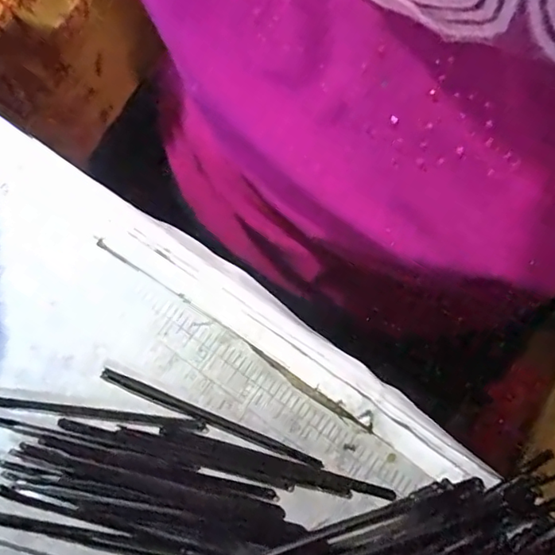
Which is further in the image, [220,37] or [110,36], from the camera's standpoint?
[110,36]

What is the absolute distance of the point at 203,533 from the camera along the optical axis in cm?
22.8

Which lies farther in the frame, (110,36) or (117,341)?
(110,36)

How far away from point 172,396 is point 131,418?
19 millimetres

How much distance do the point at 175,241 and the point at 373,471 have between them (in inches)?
5.24

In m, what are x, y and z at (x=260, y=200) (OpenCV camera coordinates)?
(-0.010, -0.044, 0.323)

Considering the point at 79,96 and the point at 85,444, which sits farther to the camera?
the point at 79,96

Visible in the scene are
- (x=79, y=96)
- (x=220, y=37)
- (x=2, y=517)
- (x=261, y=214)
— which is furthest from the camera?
(x=79, y=96)

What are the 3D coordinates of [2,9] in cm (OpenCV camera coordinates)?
(-25.6, -25.0, 52.8)

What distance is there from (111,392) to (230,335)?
56 millimetres

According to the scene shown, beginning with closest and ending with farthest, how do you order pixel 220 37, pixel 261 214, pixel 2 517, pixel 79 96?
pixel 2 517 < pixel 220 37 < pixel 261 214 < pixel 79 96

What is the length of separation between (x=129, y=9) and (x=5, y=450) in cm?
62.5

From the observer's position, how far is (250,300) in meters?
0.258

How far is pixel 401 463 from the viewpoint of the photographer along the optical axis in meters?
0.238

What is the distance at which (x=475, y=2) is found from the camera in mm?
182

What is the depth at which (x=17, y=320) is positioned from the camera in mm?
251

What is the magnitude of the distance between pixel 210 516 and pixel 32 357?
0.337 ft

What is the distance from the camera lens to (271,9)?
0.229 m

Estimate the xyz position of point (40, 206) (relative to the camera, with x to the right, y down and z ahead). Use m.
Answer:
(-0.112, -0.034, 0.268)

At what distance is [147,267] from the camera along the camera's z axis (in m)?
0.256

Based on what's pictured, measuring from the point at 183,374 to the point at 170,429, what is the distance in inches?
0.94

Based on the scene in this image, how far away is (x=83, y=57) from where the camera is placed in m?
0.670

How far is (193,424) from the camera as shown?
9.50 inches
